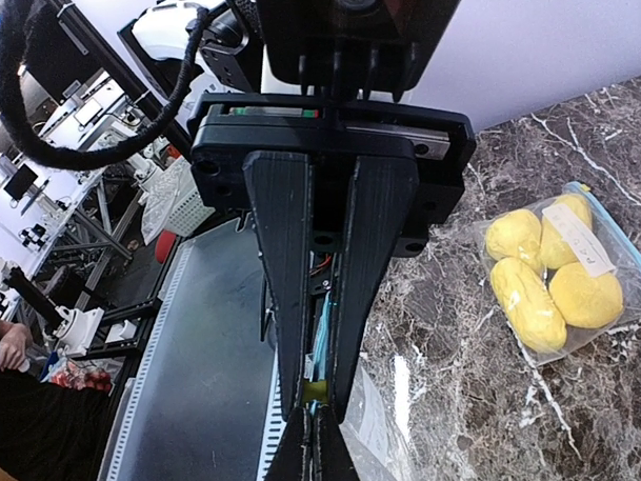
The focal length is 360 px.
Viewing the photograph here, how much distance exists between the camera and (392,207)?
101 millimetres

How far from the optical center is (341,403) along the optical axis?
98 millimetres

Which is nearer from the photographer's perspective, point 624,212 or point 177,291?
point 624,212

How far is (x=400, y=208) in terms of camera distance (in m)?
0.101

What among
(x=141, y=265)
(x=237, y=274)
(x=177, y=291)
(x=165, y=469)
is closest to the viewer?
(x=165, y=469)

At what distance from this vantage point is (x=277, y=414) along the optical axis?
17.30 inches

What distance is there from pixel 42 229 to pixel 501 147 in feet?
11.952

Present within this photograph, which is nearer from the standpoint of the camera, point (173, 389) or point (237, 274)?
point (173, 389)

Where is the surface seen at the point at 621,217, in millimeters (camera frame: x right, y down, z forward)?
(376, -28, 342)

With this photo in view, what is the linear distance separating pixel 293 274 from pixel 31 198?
3.523 meters

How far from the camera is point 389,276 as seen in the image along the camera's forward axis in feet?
1.634

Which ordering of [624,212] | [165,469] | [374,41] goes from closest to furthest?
[374,41] → [624,212] → [165,469]

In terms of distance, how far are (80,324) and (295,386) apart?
39.48 inches

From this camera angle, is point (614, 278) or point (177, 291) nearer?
point (614, 278)

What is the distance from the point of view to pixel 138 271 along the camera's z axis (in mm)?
2795

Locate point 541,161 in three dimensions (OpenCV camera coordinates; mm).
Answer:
(336, -119, 469)

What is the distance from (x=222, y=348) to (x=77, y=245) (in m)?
3.224

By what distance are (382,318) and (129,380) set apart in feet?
1.852

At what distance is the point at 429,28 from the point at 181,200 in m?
0.862

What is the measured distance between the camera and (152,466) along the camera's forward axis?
0.474 metres

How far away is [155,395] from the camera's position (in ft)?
1.927

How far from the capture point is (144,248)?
9.876 ft

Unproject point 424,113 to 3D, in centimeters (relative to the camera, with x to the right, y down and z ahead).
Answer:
(3.6, -4.4, 11.6)
